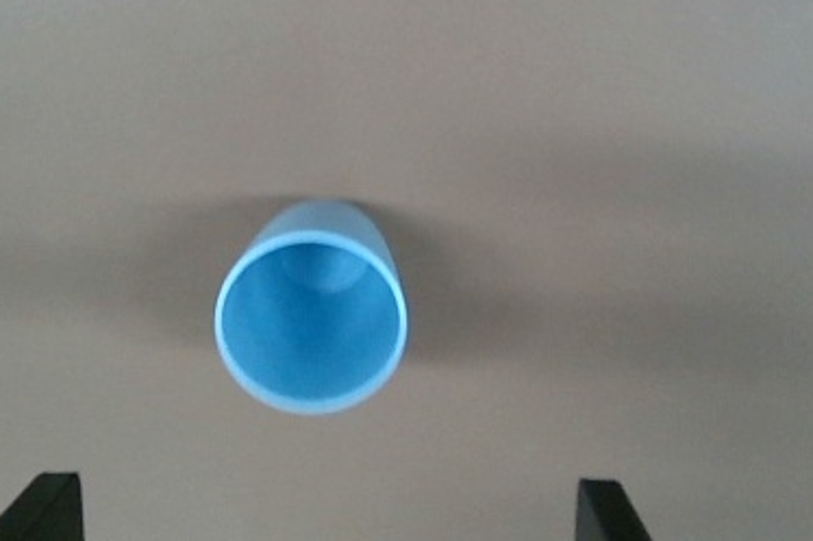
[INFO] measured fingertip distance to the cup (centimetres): 28
